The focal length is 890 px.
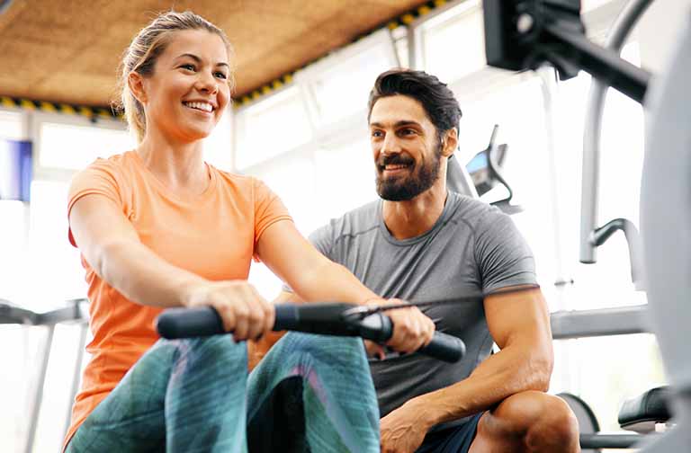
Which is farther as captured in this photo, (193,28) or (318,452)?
(193,28)

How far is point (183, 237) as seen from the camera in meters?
1.44

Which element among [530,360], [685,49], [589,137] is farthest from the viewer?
[530,360]

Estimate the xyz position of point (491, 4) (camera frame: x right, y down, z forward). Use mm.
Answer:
(161, -245, 987)

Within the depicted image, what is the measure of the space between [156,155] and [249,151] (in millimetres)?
6009

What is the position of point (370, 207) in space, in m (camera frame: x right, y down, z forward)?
(0.06, -0.05, 2.14)

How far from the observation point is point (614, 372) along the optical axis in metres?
4.35

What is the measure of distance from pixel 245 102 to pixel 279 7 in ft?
6.25

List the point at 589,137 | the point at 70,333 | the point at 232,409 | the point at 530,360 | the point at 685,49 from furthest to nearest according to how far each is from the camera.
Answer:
the point at 70,333, the point at 530,360, the point at 589,137, the point at 232,409, the point at 685,49

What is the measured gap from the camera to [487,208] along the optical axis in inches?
78.8

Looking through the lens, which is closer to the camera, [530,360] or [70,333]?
[530,360]

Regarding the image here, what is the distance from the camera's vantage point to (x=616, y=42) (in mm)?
1560

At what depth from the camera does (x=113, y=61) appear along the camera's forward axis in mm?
6355

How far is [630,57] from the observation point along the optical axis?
4414mm

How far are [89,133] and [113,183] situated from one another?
6.16 m

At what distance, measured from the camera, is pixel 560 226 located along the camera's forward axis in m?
4.48

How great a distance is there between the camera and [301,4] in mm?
5582

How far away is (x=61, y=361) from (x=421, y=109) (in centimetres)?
474

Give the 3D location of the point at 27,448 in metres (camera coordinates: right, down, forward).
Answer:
(-1.13, 0.79, 3.17)

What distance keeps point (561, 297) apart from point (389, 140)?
28.5 inches

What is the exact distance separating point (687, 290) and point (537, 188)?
13.5 feet

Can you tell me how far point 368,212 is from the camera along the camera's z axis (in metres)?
2.12

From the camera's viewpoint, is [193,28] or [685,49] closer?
[685,49]
